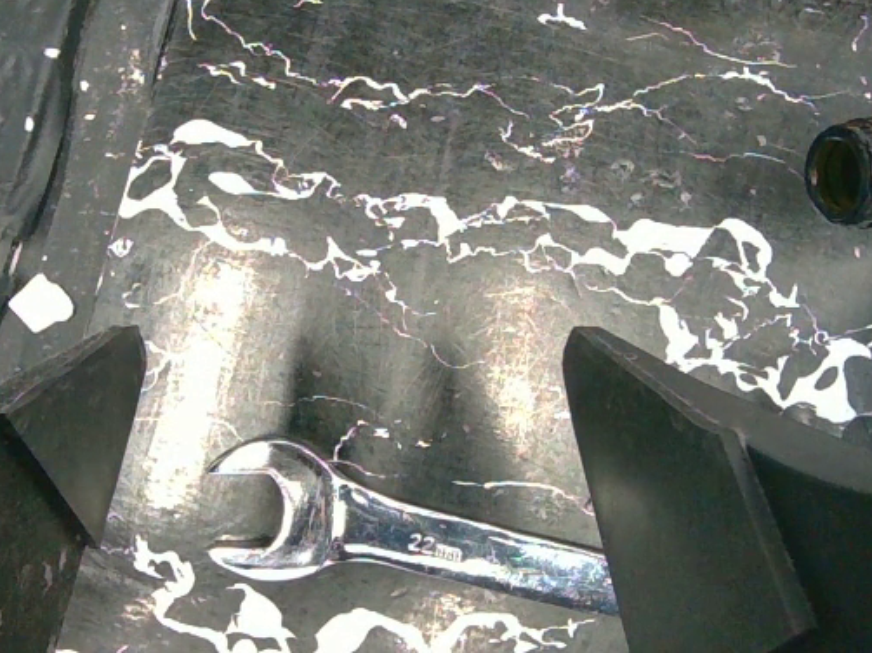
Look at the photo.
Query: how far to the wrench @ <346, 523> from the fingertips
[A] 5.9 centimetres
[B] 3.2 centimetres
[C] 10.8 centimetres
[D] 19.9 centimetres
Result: C
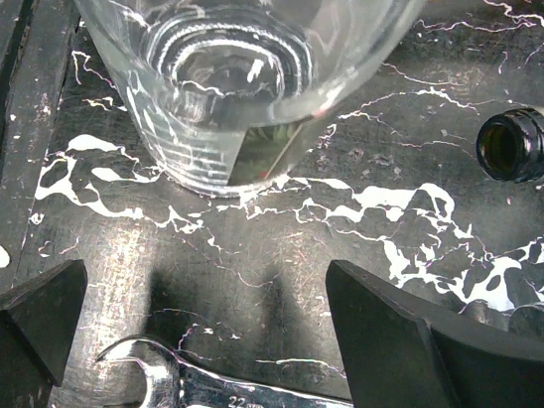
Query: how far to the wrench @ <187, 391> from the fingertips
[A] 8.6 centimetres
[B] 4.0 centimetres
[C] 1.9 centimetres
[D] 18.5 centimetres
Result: A
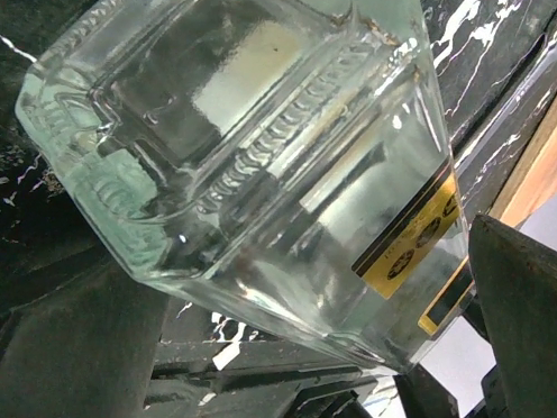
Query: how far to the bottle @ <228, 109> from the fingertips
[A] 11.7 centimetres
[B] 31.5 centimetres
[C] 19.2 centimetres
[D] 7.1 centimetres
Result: D
